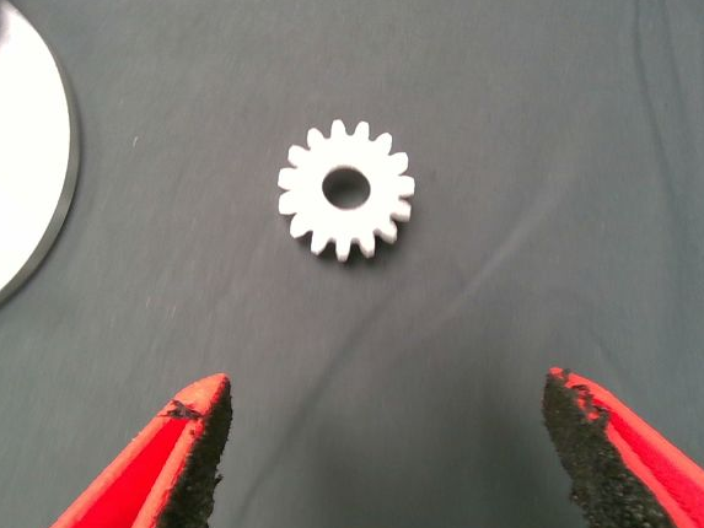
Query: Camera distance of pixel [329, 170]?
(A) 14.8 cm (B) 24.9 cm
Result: A
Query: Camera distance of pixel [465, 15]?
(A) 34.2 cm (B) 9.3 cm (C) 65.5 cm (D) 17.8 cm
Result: D
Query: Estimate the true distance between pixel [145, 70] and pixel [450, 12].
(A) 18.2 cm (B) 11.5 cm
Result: B
